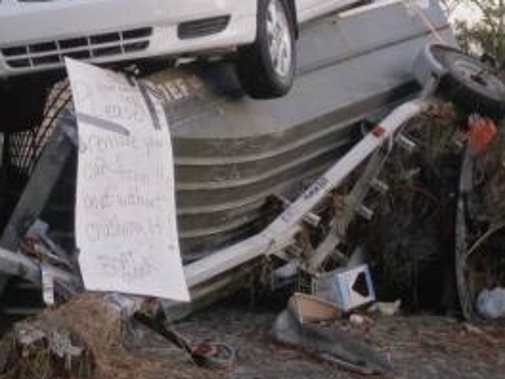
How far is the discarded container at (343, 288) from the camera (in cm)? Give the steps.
Edge pixels: (312, 294), (372, 277)
Physical size ≈ 37.0 cm
Apparent size = sqrt((372 - 312)^2 + (294 - 277)^2) = 62 px
Focal length ≈ 1270 px
Distance = focal length * physical size / apparent size = 1270 * 37.0 / 62 = 757.9 cm
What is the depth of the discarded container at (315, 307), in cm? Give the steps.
Edge pixels: (287, 304), (341, 315)
Physical size ≈ 31.6 cm
Apparent size = sqrt((341 - 287)^2 + (315 - 304)^2) = 55 px
Distance = focal length * physical size / apparent size = 1270 * 31.6 / 55 = 729.7 cm
